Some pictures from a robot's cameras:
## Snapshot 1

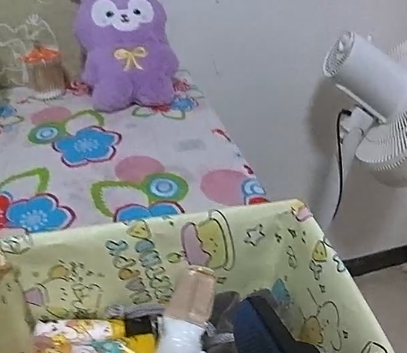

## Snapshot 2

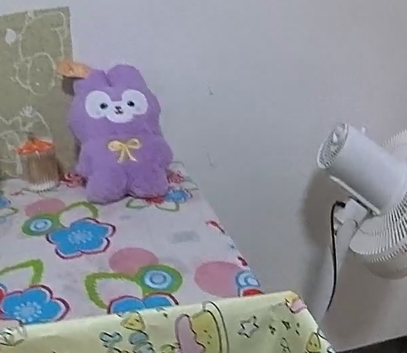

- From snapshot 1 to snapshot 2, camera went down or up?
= up
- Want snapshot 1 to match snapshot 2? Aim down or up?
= up
